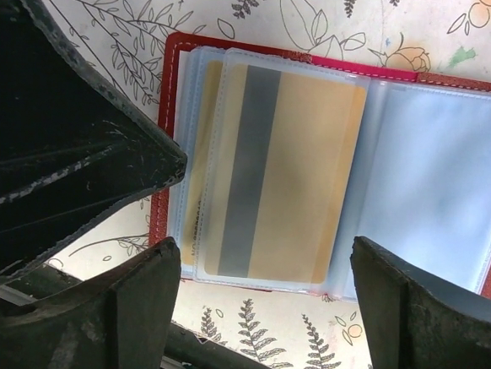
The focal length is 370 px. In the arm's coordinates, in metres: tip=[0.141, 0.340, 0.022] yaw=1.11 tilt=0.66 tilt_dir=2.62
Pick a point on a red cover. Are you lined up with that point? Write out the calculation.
Red cover: pixel (183, 42)
Where the gripper would land if lowered vertically: (264, 239)
Gap right in the image ≈ -0.031 m
Gap up in the image ≈ 0.081 m
Image right, in the arm's axes = (cos(yaw), sin(yaw)) = (cos(1.11), sin(1.11)) = (0.445, 0.896)
Image up, in the arm's axes = (-sin(yaw), cos(yaw)) = (-0.896, 0.445)
Move = gap right × image right + gap up × image up = -0.031 × (0.445, 0.896) + 0.081 × (-0.896, 0.445) = (-0.086, 0.008) m
Goal = tip + move = (0.141, 0.340) + (-0.086, 0.008) = (0.055, 0.348) m
Length of the move = √((-0.086)² + 0.008²) = 0.086 m
Lined up (within 0.02 m)? 0.086 ≥ 0.02, so no
